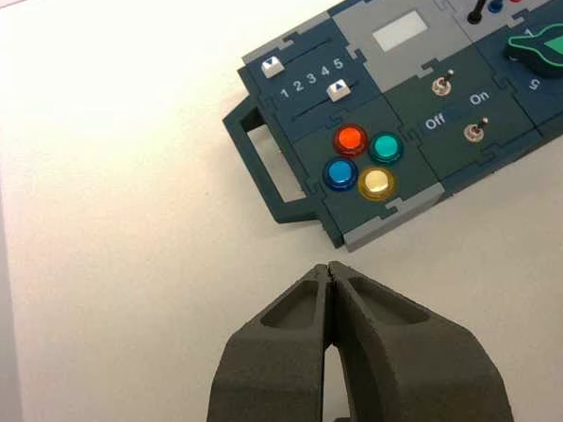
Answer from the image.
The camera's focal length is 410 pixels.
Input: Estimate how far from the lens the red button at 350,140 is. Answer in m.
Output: Its depth is about 0.364m.
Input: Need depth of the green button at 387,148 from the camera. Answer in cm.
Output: Estimated at 35.7cm.
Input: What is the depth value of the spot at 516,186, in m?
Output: Estimated at 0.420m.
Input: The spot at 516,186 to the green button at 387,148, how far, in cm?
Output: Approximately 17.1cm.
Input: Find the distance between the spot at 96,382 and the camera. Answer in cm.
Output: 46.1cm from the camera.
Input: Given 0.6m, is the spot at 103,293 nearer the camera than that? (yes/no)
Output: Yes.
